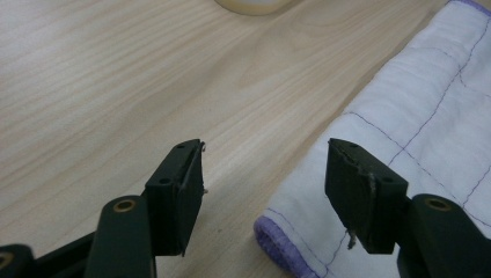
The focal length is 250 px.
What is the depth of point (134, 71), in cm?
15.8
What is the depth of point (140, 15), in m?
0.182
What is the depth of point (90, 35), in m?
0.167
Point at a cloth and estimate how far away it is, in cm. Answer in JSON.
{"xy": [416, 117], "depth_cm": 16.6}
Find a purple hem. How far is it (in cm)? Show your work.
Pixel: (277, 246)
Edge pixels: (272, 259), (292, 243)
Span in the image = sqrt((292 - 272)^2 + (259 - 243)^2) = 26 px
Physical span ≈ 1.2 cm
Depth = focal length * physical span / span in the image = 250 * 1.2 / 26 = 11.5 cm
